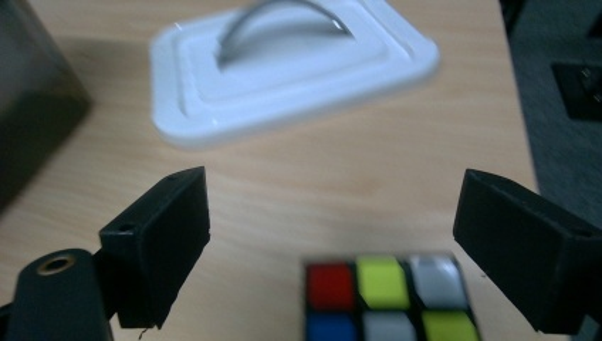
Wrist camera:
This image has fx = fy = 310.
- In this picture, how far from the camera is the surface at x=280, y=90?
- 24.5 cm
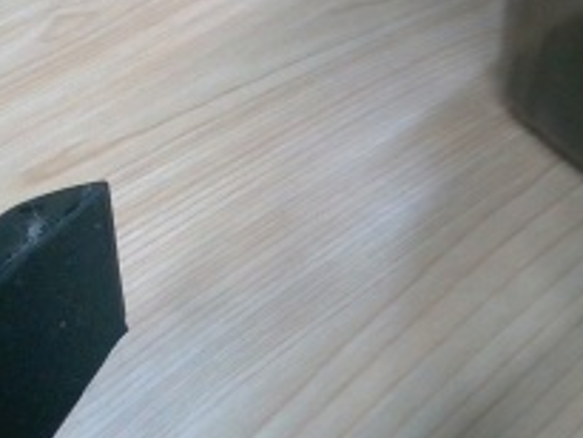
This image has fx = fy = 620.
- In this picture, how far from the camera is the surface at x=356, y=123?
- 19.4 cm
